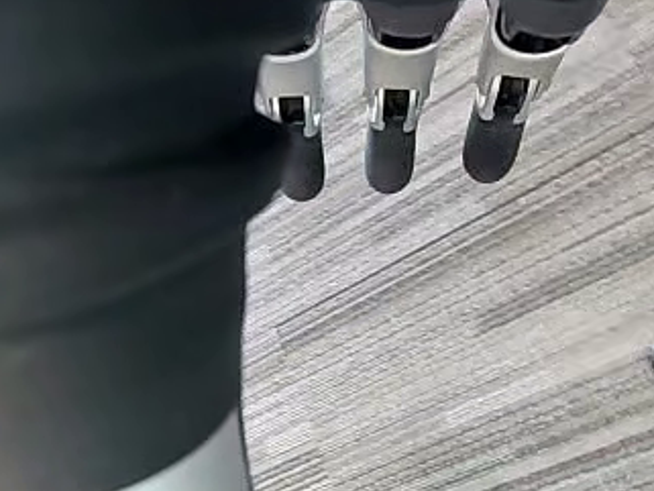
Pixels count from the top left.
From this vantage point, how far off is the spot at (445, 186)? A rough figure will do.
0.63 m
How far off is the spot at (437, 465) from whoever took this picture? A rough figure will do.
0.61 m
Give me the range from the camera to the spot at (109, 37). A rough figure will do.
0.05 m
